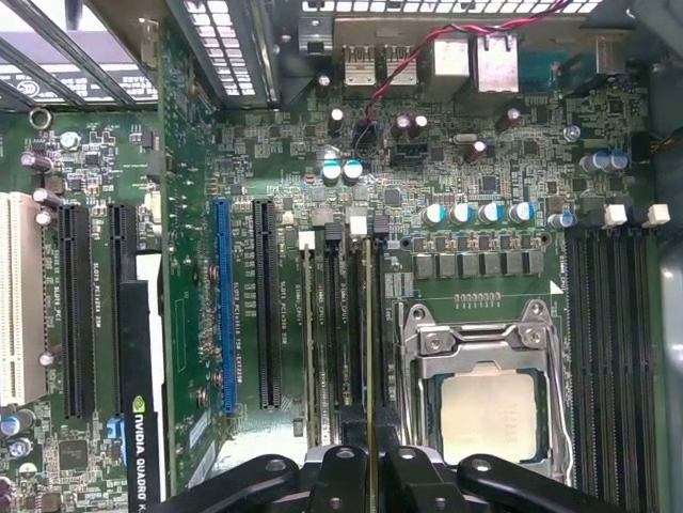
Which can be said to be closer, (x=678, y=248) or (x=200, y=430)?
(x=200, y=430)

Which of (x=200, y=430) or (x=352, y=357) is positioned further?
(x=352, y=357)

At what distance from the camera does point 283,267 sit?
189 mm

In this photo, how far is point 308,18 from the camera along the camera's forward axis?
157mm

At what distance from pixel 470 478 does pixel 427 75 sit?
14.9 cm

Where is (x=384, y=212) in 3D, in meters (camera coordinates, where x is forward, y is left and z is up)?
(0.193, -0.020, 0.023)

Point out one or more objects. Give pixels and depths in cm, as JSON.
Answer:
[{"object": "CPU socket", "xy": [479, 395], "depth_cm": 18.7}]

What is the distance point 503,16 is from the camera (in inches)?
6.34

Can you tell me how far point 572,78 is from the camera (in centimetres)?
19.4

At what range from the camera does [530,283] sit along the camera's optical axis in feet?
0.64

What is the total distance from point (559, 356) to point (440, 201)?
9.2 cm

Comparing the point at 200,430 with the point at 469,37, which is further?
the point at 469,37

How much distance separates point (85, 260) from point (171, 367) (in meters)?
0.10

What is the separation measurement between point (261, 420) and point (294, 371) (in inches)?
1.02

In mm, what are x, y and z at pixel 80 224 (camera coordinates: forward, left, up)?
(179, 111, 16)

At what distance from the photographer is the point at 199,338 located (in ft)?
0.47

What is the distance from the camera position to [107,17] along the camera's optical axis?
0.12 metres

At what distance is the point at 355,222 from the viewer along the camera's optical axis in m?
0.17
